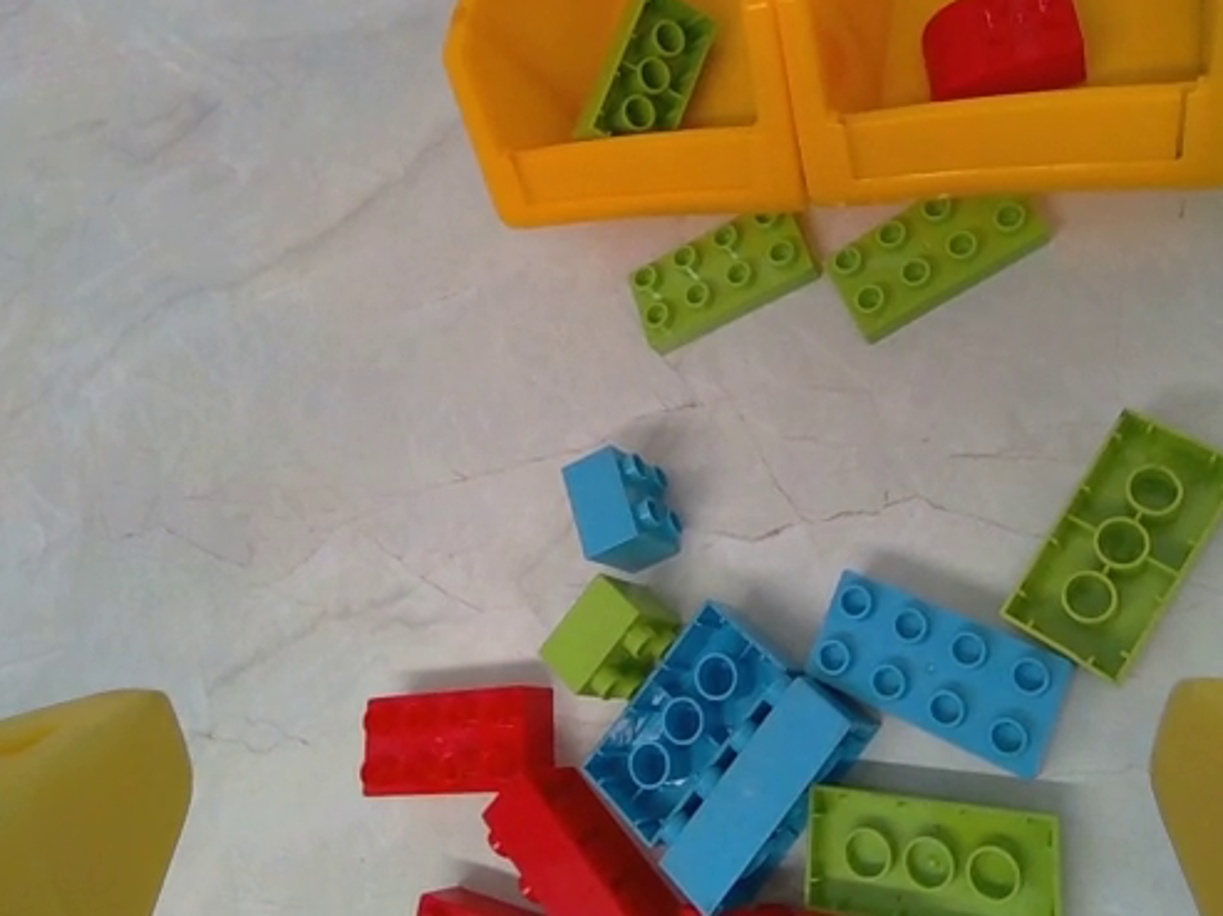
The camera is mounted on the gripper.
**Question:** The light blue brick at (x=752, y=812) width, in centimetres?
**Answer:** 2.6 cm

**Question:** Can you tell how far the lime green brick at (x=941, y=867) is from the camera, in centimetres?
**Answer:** 25.0 cm

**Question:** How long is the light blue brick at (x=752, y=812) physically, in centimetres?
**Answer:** 6.5 cm

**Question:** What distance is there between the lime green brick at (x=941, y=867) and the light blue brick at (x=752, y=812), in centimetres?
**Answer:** 5.0 cm

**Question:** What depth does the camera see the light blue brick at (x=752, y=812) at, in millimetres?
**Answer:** 254 mm

